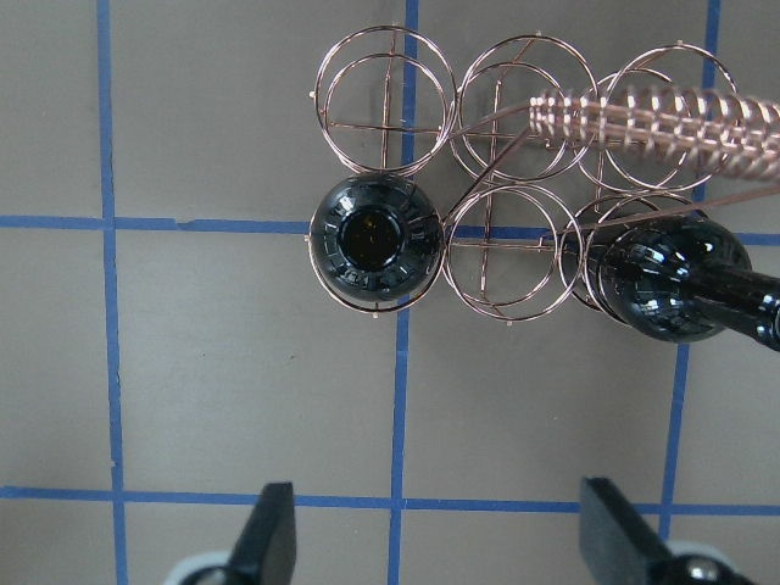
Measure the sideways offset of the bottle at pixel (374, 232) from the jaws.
1.9 cm left
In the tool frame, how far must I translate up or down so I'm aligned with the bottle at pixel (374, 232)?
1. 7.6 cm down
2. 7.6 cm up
2
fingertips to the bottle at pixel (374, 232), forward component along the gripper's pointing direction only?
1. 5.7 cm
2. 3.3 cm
1
